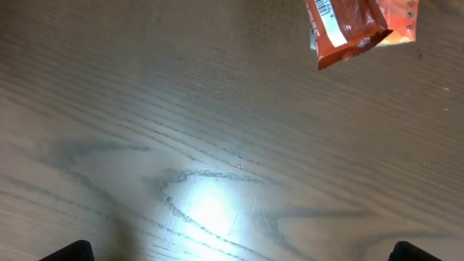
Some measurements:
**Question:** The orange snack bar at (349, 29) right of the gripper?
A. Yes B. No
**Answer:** A

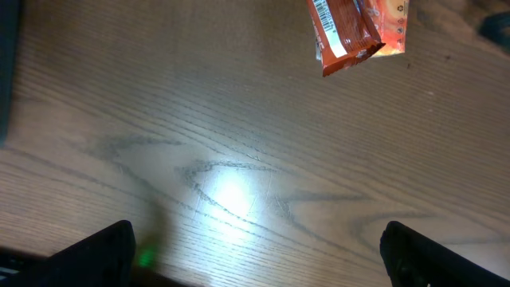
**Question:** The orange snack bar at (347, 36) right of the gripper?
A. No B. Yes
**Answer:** B

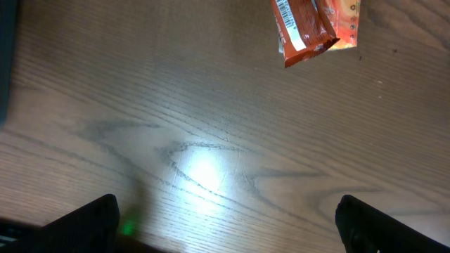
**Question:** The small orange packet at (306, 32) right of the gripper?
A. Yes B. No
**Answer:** A

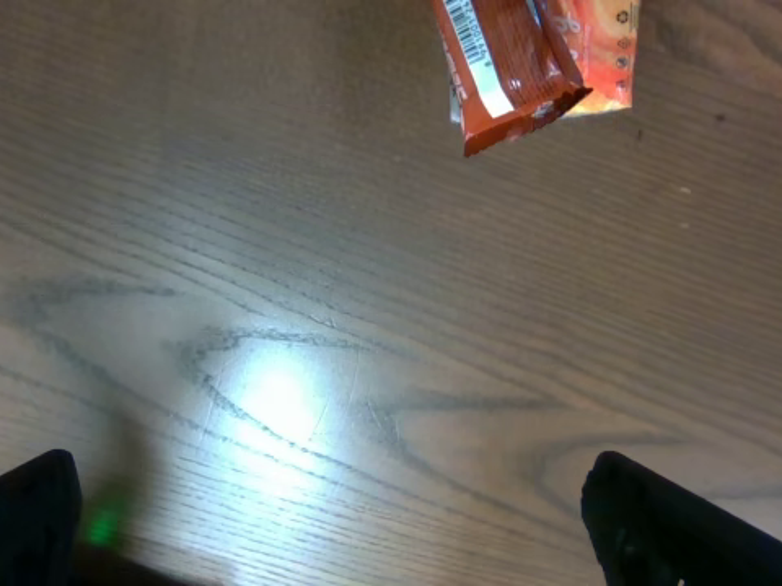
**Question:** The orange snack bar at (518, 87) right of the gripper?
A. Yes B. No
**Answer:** A

